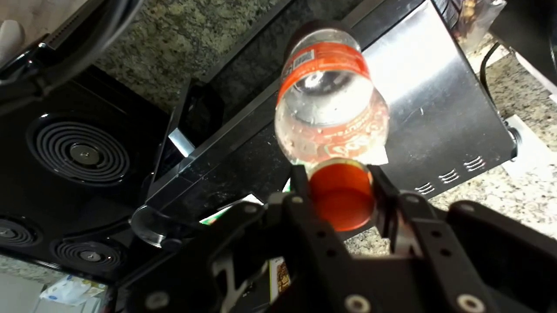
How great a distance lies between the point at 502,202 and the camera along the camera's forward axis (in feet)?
1.770

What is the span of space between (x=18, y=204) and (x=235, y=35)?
0.723 metres

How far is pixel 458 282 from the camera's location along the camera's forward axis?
7.6 centimetres

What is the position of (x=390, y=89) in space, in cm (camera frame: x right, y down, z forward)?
(13.1, -8.1, 37.8)

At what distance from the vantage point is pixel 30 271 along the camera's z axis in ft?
3.863

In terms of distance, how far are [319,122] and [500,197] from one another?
0.506 meters

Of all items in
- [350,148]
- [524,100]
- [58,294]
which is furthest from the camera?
[58,294]

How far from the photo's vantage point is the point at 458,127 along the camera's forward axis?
0.425m

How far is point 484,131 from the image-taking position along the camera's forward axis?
434 mm

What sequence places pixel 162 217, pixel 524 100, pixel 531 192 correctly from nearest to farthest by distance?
pixel 531 192
pixel 524 100
pixel 162 217

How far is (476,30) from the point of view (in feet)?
1.635

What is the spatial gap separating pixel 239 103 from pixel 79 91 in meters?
0.312

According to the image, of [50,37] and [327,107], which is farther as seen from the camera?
[50,37]

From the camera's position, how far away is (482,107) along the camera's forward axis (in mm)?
406

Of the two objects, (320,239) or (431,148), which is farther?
(431,148)

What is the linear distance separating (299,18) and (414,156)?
0.336 meters

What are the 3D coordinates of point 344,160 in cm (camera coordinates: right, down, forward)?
(3.3, 0.1, 16.2)

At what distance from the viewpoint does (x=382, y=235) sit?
14.4 centimetres

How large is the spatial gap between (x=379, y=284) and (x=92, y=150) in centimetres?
77.3

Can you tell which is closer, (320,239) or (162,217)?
(320,239)

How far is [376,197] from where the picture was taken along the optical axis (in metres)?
0.153

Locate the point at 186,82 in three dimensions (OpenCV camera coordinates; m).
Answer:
(-0.164, -0.131, 0.558)

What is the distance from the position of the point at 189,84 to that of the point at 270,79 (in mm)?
191
